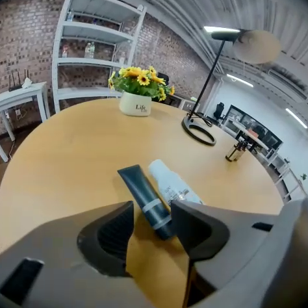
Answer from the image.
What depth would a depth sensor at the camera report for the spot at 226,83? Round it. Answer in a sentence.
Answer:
From where the picture was taken, the spot at 226,83 is about 3.70 m away.
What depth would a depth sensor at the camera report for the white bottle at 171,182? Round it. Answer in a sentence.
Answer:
From where the picture was taken, the white bottle at 171,182 is about 0.13 m away.
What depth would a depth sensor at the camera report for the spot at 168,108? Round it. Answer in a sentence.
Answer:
From where the picture was taken, the spot at 168,108 is about 0.61 m away.
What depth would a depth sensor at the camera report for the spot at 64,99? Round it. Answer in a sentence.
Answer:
From where the picture was taken, the spot at 64,99 is about 1.19 m away.
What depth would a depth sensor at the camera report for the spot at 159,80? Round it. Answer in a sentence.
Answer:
From where the picture was taken, the spot at 159,80 is about 0.30 m away.
